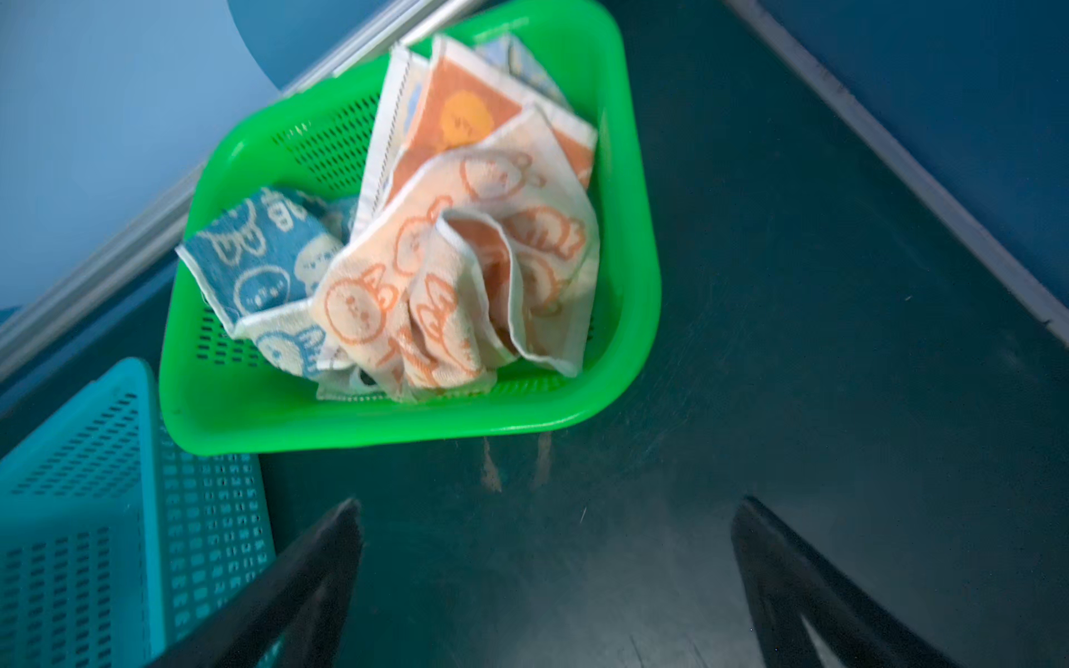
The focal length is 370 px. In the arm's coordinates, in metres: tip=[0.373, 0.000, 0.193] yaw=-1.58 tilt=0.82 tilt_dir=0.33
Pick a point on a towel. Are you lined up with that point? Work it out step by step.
Towel: at (462, 286)
Going straight down, the gripper lands at: (621, 469)
Gap right in the image ≈ -0.068 m
Gap up in the image ≈ 0.095 m
Image right, in the arm's axes = (cos(yaw), sin(yaw)) = (cos(-1.58), sin(-1.58)) = (-0.009, -1.000)
Image up, in the arm's axes = (-sin(yaw), cos(yaw)) = (1.000, -0.009)
Move = gap right · image right + gap up · image up = -0.068 · (-0.009, -1.000) + 0.095 · (1.000, -0.009) = (0.096, 0.067) m
Goal = tip + move = (0.373, 0.000) + (0.096, 0.067) = (0.469, 0.067) m
Length of the move = √(0.096² + 0.067²) = 0.117 m
Lined up (within 0.02 m)? 0.117 ≥ 0.02, so no
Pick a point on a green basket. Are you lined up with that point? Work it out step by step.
Green basket: at (235, 407)
Going straight down, the gripper lands at: (621, 469)
Gap right in the image ≈ -0.275 m
Gap up in the image ≈ 0.040 m
Image right, in the arm's axes = (cos(yaw), sin(yaw)) = (cos(-1.58), sin(-1.58)) = (-0.009, -1.000)
Image up, in the arm's axes = (-sin(yaw), cos(yaw)) = (1.000, -0.009)
Move = gap right · image right + gap up · image up = -0.275 · (-0.009, -1.000) + 0.040 · (1.000, -0.009) = (0.042, 0.275) m
Goal = tip + move = (0.373, 0.000) + (0.042, 0.275) = (0.415, 0.275) m
Length of the move = √(0.042² + 0.275²) = 0.278 m
Lined up (within 0.02 m)? 0.278 ≥ 0.02, so no
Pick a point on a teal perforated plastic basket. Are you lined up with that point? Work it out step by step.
Teal perforated plastic basket: at (150, 562)
Going straight down, the gripper lands at: (621, 469)
Gap right in the image ≈ -0.285 m
Gap up in the image ≈ -0.051 m
Image right, in the arm's axes = (cos(yaw), sin(yaw)) = (cos(-1.58), sin(-1.58)) = (-0.009, -1.000)
Image up, in the arm's axes = (-sin(yaw), cos(yaw)) = (1.000, -0.009)
Move = gap right · image right + gap up · image up = -0.285 · (-0.009, -1.000) + (-0.051) · (1.000, -0.009) = (-0.048, 0.285) m
Goal = tip + move = (0.373, 0.000) + (-0.048, 0.285) = (0.325, 0.285) m
Length of the move = √((-0.048)² + 0.285²) = 0.289 m
Lined up (within 0.02 m)? 0.289 ≥ 0.02, so no
